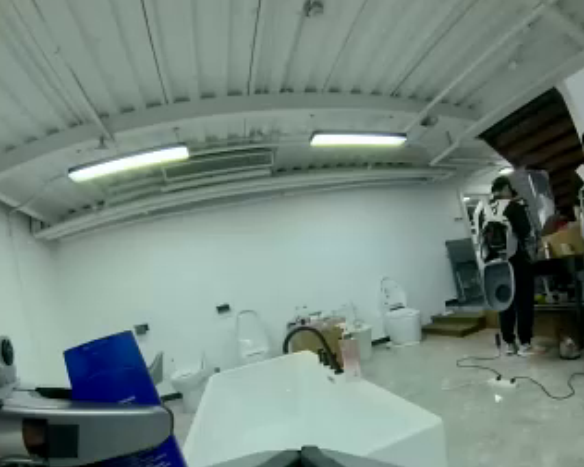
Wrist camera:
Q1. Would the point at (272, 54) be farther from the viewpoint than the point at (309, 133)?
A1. Nope.

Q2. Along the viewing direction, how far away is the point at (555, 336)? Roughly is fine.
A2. ~2.1 metres.

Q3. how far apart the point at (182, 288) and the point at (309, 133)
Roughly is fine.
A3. ~2.5 metres.

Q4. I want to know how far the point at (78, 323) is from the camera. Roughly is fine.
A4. ~3.0 metres.

